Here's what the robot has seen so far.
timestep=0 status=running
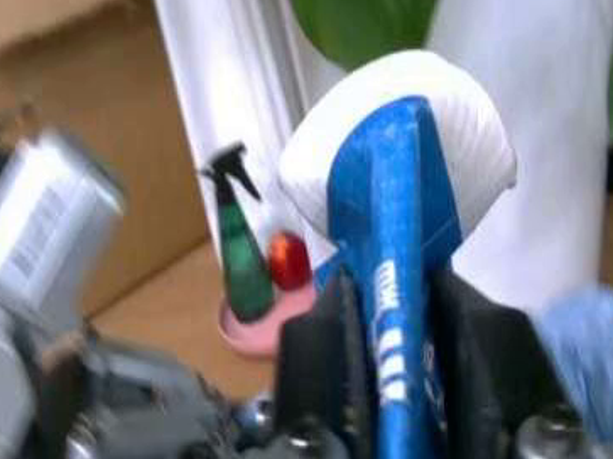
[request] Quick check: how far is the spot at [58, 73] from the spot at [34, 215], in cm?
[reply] approx. 85.9 centimetres
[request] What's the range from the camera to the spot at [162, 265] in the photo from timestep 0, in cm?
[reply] approx. 110.5 centimetres
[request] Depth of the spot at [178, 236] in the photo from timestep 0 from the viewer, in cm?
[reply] approx. 110.8 centimetres
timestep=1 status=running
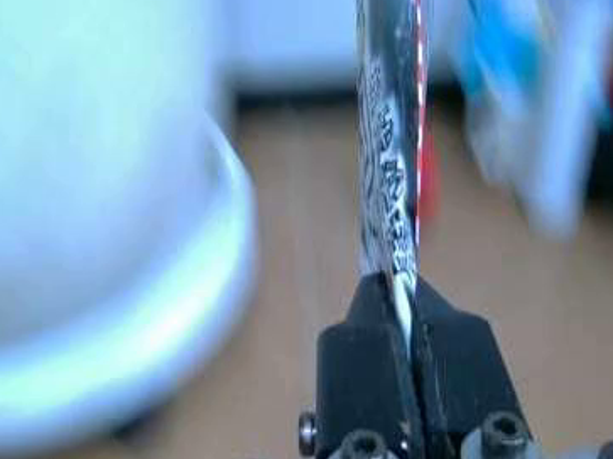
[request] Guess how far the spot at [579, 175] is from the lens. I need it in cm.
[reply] approx. 66.3 centimetres
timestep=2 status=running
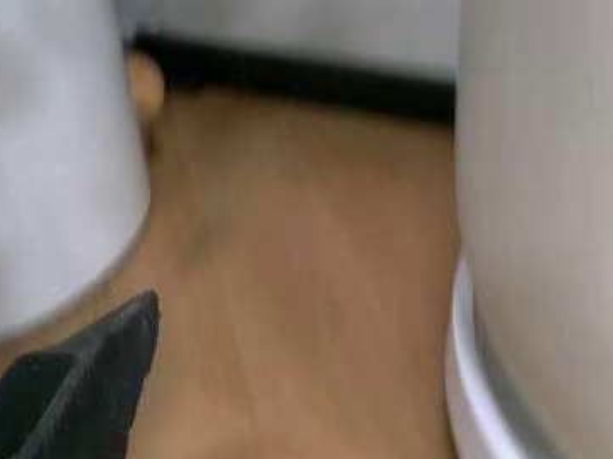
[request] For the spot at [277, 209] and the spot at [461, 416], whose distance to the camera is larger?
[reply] the spot at [277, 209]
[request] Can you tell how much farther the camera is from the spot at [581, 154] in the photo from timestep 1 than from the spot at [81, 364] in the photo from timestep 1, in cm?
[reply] approx. 23.0 centimetres
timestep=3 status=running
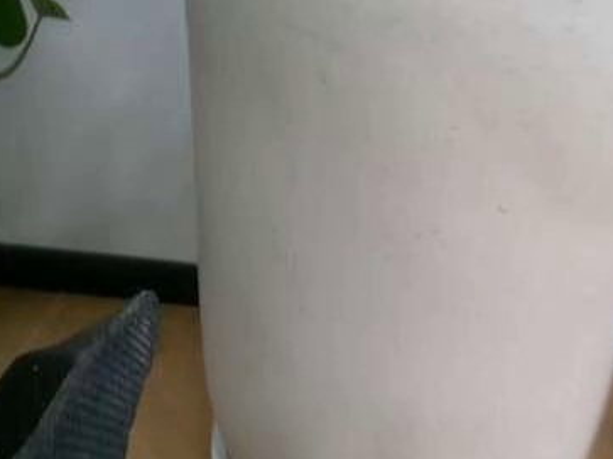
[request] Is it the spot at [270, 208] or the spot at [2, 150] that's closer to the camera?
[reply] the spot at [270, 208]
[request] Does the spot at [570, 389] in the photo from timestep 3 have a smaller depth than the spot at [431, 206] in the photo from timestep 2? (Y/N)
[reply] Y
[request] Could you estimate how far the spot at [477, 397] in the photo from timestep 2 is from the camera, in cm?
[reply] approx. 32.7 centimetres
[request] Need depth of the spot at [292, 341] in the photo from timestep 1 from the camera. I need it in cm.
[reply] approx. 58.8 centimetres
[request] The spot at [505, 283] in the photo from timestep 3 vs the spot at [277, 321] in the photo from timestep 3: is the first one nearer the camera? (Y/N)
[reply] Y
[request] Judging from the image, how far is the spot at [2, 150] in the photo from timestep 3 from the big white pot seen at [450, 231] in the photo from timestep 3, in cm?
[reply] approx. 83.6 centimetres
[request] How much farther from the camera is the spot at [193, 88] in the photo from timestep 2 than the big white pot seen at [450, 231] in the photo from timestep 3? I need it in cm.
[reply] 63.0 centimetres
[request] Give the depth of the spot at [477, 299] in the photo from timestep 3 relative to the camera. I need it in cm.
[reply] approx. 31.6 centimetres
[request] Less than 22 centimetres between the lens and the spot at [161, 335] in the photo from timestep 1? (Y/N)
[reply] N
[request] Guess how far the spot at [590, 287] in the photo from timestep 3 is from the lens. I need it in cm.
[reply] approx. 33.1 centimetres
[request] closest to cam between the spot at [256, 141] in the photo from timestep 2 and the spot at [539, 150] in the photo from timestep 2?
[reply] the spot at [539, 150] in the photo from timestep 2
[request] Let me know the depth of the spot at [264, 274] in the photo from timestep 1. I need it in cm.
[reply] approx. 66.6 centimetres
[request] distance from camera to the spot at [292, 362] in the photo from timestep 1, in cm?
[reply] approx. 56.7 centimetres
